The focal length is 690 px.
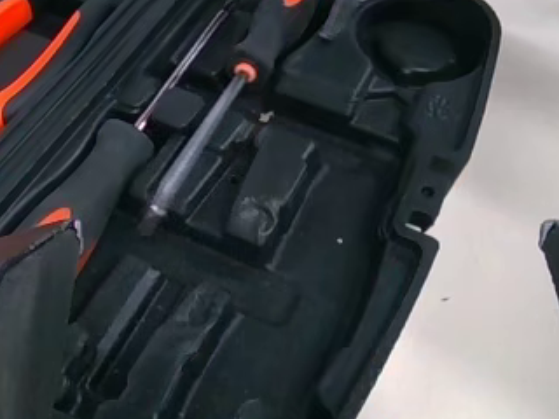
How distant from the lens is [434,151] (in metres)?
0.258

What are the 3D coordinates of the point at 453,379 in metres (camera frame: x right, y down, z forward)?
(0.058, 0.057, 0.230)

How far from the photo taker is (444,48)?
0.306 meters

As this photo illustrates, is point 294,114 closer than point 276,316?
No

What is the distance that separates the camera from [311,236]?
252 mm

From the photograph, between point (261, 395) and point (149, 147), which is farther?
point (149, 147)

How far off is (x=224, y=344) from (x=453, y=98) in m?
0.136

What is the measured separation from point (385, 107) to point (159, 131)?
9.2cm

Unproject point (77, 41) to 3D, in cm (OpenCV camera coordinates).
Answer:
(-8.3, -6.9, 28.0)

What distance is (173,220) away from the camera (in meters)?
0.245

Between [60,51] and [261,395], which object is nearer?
[261,395]

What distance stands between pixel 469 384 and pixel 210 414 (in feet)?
0.284

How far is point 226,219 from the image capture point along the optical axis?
244 millimetres

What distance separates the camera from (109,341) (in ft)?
0.697

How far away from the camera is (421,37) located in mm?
310

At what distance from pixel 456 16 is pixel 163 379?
0.684ft

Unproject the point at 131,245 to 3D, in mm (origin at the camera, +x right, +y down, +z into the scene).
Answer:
(-52, 13, 239)

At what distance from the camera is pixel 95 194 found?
235 millimetres

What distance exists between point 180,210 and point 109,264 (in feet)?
0.104

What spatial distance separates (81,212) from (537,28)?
0.241 m

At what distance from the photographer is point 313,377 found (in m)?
0.217
